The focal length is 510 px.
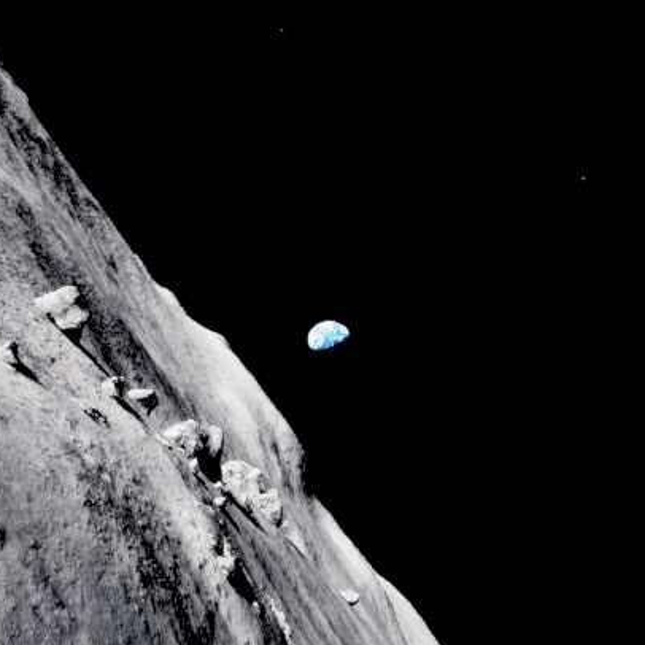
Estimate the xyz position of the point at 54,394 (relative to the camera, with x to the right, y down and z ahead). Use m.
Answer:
(-17.98, 5.03, 33.01)

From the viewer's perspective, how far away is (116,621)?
13.2 m

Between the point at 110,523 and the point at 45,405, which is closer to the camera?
the point at 110,523

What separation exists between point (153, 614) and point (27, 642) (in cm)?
836

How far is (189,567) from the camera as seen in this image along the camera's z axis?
2699 centimetres

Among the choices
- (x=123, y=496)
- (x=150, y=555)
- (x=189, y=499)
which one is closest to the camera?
(x=150, y=555)

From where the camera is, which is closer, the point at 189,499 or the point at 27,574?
the point at 27,574

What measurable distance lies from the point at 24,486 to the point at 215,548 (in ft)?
72.6

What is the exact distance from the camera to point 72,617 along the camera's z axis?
1113cm

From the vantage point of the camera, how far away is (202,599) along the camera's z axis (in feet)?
80.9

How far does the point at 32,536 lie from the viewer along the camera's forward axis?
12524 millimetres

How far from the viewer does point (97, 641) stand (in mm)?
11367

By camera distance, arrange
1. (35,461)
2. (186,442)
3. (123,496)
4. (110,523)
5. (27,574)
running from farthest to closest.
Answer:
(186,442), (123,496), (110,523), (35,461), (27,574)

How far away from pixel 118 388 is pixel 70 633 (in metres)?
46.0

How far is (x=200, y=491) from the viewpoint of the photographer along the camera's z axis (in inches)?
2038

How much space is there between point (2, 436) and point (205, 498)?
38482 millimetres

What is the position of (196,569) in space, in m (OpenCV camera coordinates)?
(-7.52, 14.65, 28.08)

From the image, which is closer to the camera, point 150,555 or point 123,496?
point 150,555

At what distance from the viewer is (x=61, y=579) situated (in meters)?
12.1

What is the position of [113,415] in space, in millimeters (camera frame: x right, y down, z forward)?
(-18937, 8625, 44408)

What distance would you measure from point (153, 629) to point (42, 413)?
13853 mm

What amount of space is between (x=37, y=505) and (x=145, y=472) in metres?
21.6

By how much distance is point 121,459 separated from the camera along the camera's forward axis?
31.7 metres
